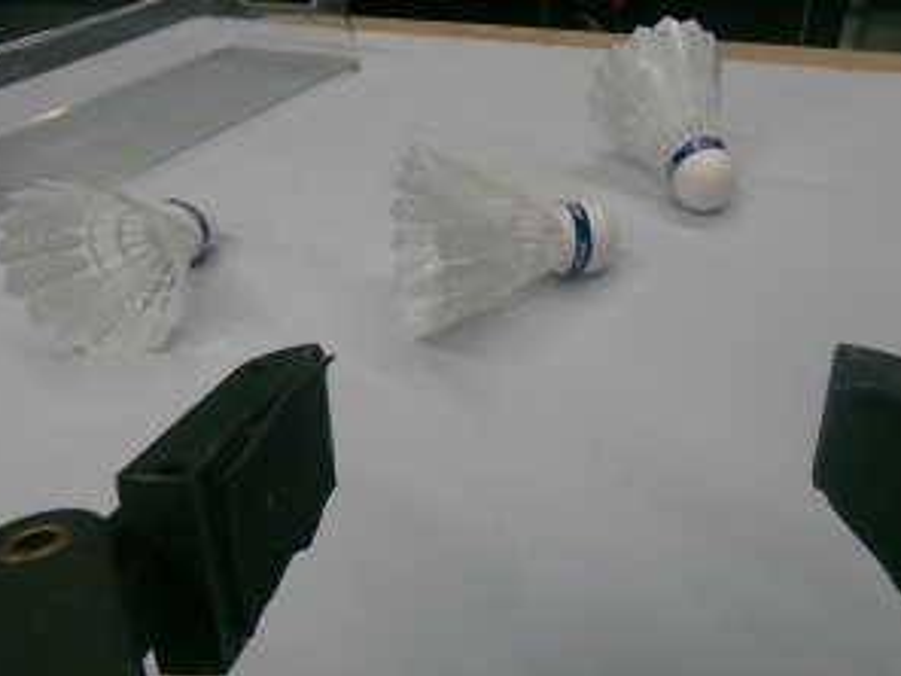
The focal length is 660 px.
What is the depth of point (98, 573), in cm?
5.7
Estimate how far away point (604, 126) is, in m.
0.301
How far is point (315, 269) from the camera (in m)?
0.270
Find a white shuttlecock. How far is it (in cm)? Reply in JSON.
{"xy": [95, 251], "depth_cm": 23.8}
